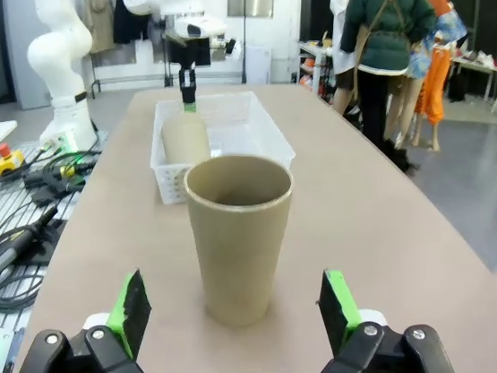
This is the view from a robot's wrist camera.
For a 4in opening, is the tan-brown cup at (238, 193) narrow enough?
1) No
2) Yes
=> 2) Yes
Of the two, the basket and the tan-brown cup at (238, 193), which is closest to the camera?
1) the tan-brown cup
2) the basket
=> 1) the tan-brown cup
